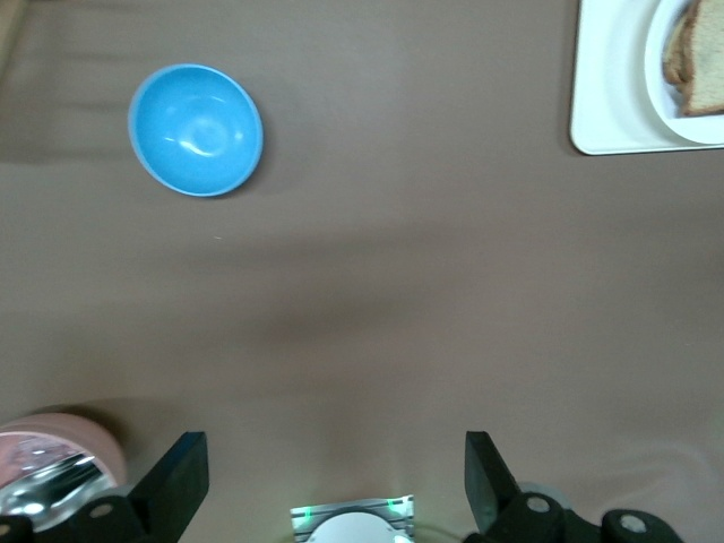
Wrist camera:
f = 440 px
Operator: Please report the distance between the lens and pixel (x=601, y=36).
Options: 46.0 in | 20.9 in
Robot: 20.9 in
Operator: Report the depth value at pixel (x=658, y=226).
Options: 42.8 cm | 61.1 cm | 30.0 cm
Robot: 61.1 cm
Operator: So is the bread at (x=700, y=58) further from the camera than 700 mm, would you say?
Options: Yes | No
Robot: No
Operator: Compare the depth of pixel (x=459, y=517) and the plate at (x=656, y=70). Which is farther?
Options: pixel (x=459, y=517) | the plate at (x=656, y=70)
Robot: pixel (x=459, y=517)
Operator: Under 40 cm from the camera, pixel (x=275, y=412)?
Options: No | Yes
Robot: No
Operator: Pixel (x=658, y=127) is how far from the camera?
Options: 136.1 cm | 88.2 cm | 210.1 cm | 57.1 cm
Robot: 57.1 cm
